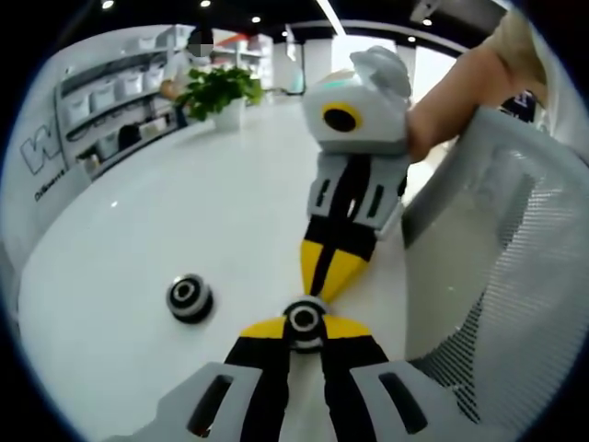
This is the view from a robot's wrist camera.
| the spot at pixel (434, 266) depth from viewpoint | 1.06 m. |
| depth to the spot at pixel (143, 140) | 1.48 m. |
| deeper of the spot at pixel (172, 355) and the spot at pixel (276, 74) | The spot at pixel (276, 74). |
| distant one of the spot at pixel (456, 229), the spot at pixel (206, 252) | The spot at pixel (456, 229). |
